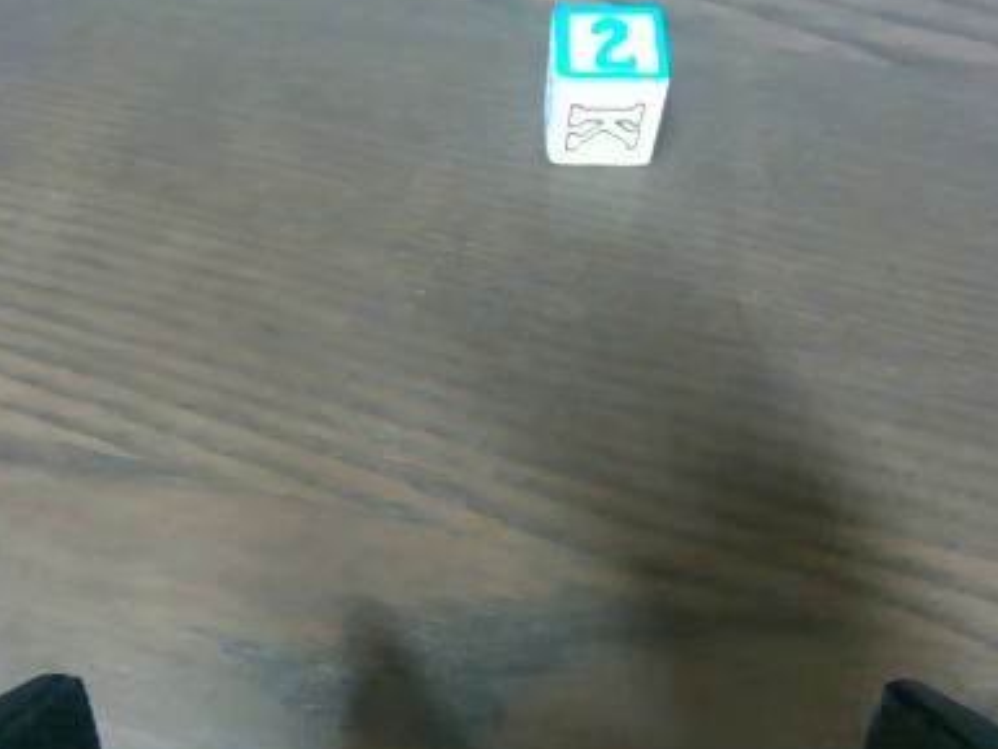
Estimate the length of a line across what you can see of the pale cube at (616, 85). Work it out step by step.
True size ~ 3.0 cm
Endpoints: (548, 85), (667, 85)
Apparent size = 667 - 548 = 119 px
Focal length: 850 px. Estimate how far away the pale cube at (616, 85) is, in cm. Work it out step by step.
Depth = focal length * true size / apparent size = 850 * 3.0 / 119 = 21.4 cm
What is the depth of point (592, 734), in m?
0.17
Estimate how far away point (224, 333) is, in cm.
21.2
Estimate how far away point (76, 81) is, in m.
0.26
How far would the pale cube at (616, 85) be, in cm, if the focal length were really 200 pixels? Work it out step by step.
Depth = focal length * true size / apparent size = 200 * 3.0 / 119 = 5.0 cm
